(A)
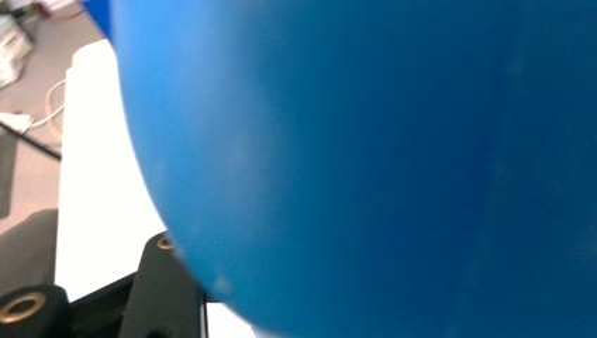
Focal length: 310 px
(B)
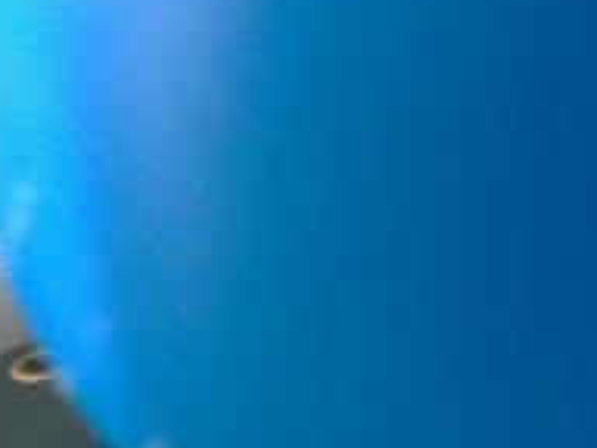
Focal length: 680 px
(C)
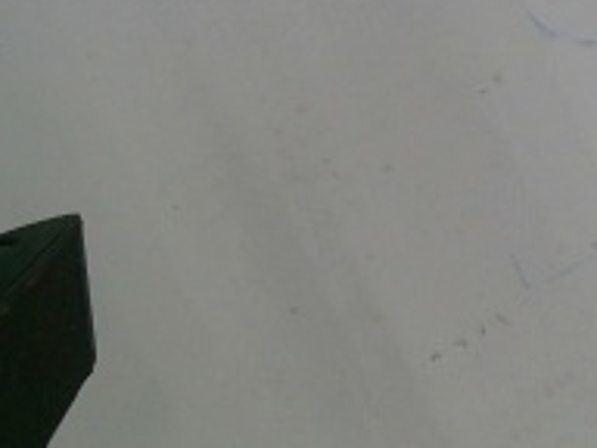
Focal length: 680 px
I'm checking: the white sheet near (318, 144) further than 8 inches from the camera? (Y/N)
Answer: Y
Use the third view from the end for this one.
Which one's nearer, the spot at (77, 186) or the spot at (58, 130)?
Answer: the spot at (77, 186)
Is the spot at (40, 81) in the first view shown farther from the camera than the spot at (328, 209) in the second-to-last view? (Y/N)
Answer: Y
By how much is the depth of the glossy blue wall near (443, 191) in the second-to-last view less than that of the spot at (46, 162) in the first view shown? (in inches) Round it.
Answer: 48 inches
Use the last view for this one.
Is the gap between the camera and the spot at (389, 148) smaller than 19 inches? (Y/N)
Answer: Y
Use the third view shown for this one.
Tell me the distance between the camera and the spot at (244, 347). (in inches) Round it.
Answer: 10 inches
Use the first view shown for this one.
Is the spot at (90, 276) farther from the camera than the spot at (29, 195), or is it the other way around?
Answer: the spot at (29, 195)
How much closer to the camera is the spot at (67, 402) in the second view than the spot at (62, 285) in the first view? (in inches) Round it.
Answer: 8 inches
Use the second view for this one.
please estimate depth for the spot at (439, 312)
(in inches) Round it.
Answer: 2 inches
